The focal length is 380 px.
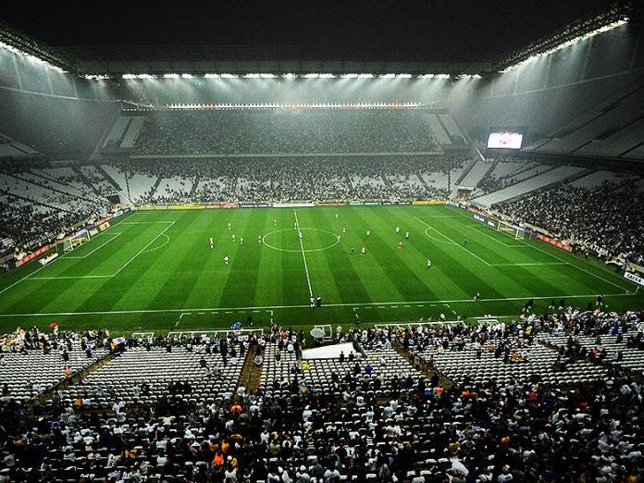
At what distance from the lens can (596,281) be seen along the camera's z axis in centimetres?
3170

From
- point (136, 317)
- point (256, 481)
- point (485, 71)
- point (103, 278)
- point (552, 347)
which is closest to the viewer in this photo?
point (256, 481)

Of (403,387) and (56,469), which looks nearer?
(56,469)

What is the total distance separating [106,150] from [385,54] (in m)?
56.6

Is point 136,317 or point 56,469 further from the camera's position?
point 136,317

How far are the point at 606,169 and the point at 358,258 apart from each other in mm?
36975

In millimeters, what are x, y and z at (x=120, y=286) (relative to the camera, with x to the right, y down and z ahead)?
(-16240, 3613, 29826)

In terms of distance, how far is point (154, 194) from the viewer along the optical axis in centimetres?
6323

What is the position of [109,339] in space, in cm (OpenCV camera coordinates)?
(-1228, 563, 2133)

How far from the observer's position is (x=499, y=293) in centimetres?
2952

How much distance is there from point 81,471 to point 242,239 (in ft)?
109

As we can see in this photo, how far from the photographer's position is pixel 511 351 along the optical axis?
64.0 ft

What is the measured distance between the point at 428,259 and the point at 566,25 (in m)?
42.2

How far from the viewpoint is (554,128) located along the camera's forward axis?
63501 mm

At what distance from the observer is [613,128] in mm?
52679

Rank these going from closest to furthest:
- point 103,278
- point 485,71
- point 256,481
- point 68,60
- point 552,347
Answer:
point 256,481 < point 552,347 < point 103,278 < point 68,60 < point 485,71

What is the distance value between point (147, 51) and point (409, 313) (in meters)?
60.8

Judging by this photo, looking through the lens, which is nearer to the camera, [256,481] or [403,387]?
[256,481]

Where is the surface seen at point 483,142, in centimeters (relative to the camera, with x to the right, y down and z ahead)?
(3257, -2005, 8061)

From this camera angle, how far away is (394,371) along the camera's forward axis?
17057 mm

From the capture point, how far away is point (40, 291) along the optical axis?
28808 millimetres

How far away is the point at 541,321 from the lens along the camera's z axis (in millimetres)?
23649

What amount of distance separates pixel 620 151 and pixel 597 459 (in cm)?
5010
